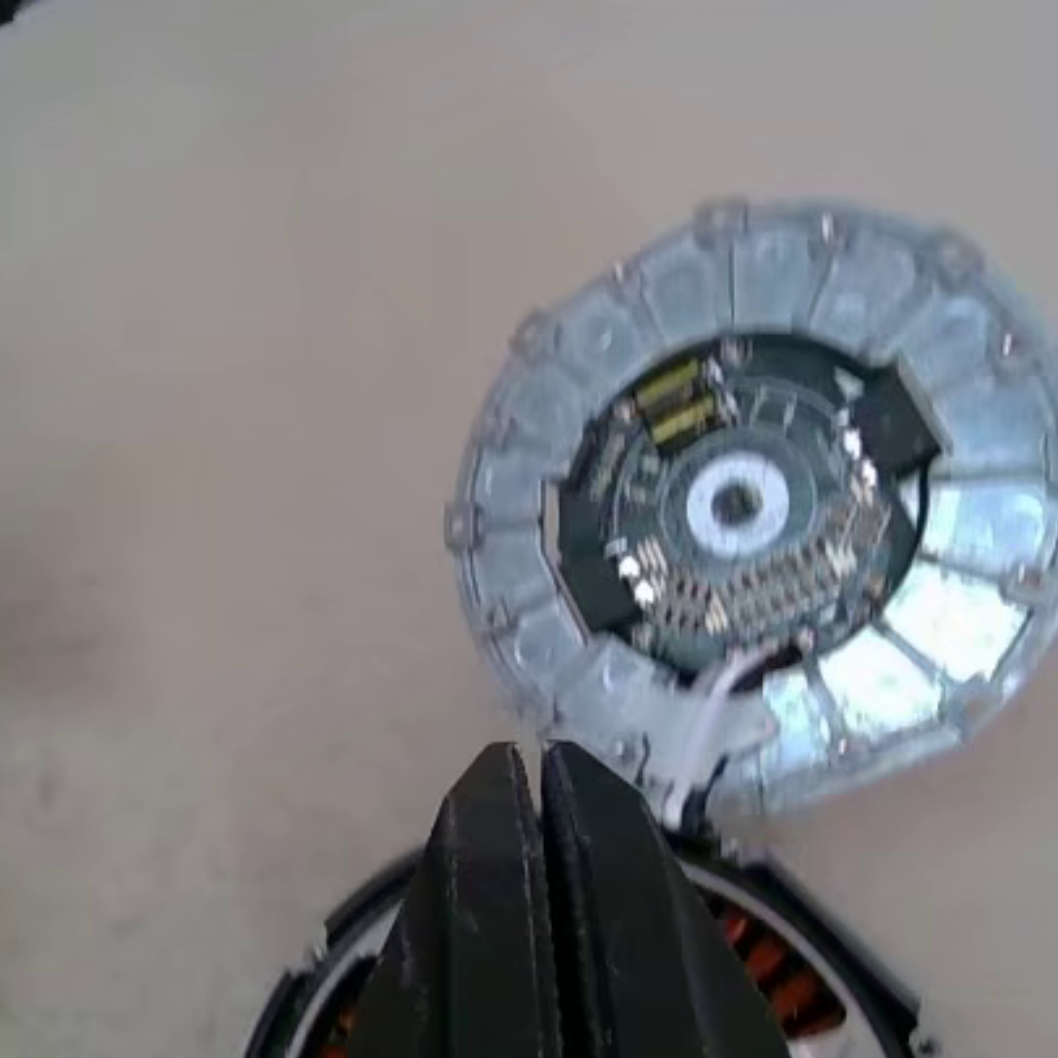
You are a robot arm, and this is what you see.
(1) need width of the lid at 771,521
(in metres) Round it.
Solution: 0.08 metres wide.
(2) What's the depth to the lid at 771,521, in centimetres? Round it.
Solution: Estimated at 14 centimetres.
